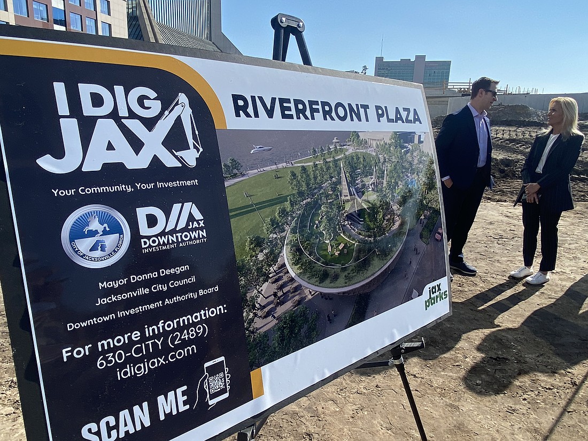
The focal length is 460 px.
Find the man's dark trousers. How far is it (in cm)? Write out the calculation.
Position in the image: (462, 211)
Edges: (449, 260), (477, 169)
Span in pixels = √((477 − 449)² + (260 − 169)²) = 95 px
True span ≈ 90.6 cm
Distance from the camera = focal length × true span / span in pixels = 460 × 90.6 / 95 = 438.7 cm
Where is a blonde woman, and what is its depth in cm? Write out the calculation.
Position in the image: (547, 187)
Edges: (531, 283), (565, 98)
Span in pixels = √((565 − 531)² + (283 − 98)²) = 188 px
True span ≈ 165.3 cm
Distance from the camera = focal length × true span / span in pixels = 460 × 165.3 / 188 = 404.5 cm
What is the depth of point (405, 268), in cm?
221.6
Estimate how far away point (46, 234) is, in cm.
137.6
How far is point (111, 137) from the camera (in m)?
1.447
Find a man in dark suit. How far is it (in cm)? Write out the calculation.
Position in the image: (465, 166)
Edges: (454, 269), (477, 80)
Span in pixels = √((477 − 454)² + (269 − 80)²) = 190 px
True span ≈ 169.8 cm
Distance from the camera = focal length × true span / span in pixels = 460 × 169.8 / 190 = 411.1 cm
